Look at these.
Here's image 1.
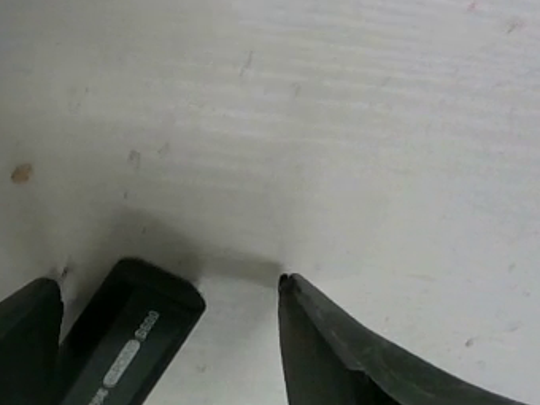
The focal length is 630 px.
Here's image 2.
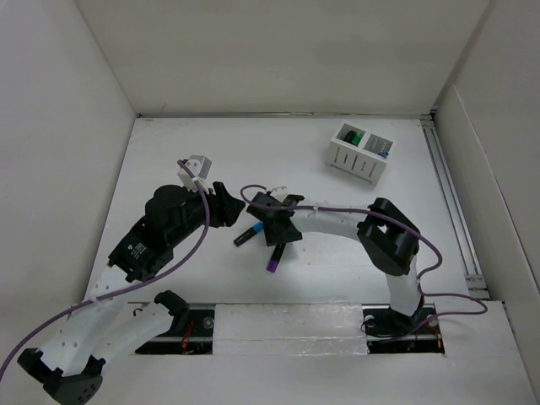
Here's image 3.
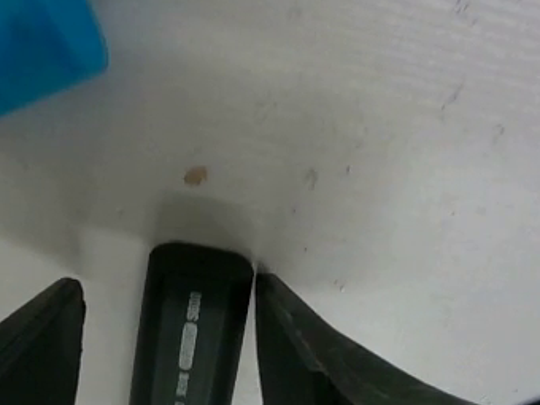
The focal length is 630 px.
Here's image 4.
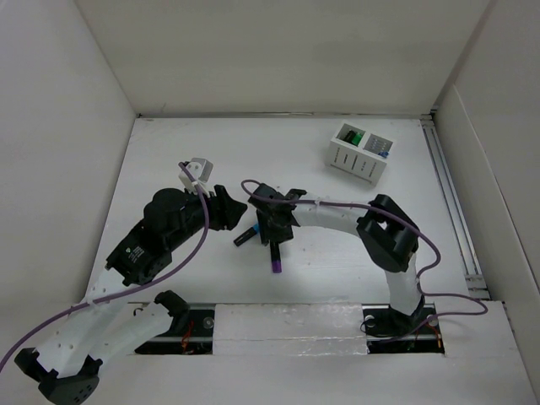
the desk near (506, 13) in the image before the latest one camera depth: 114 millimetres
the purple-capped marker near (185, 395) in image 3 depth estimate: 148 millimetres
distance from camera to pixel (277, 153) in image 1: 139 millimetres
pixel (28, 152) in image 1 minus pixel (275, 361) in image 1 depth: -40 millimetres
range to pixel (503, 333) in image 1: 176 millimetres
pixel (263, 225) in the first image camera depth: 147 millimetres
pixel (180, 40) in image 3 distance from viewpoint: 119 millimetres
